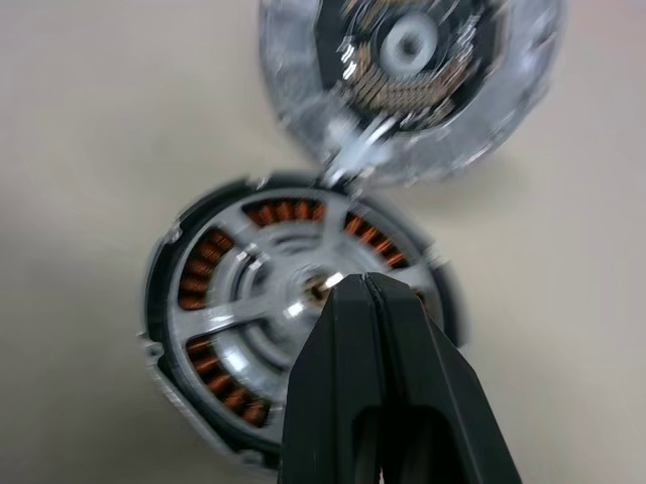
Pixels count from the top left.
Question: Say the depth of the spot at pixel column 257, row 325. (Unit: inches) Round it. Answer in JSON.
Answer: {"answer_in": 4}

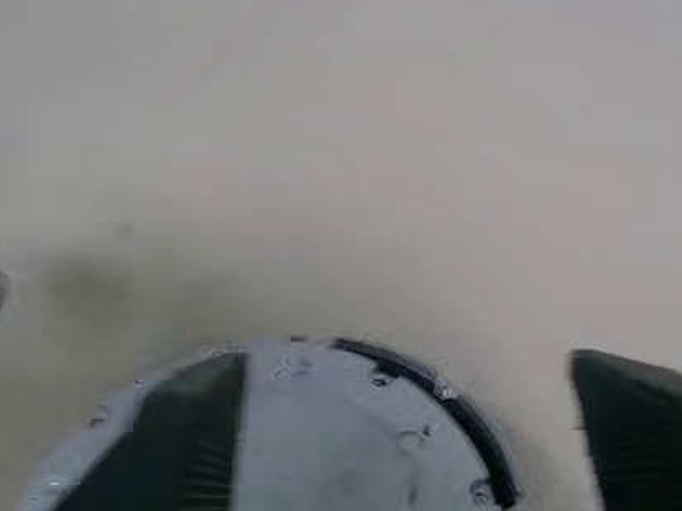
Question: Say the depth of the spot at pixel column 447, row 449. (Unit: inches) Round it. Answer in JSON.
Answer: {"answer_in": 5}

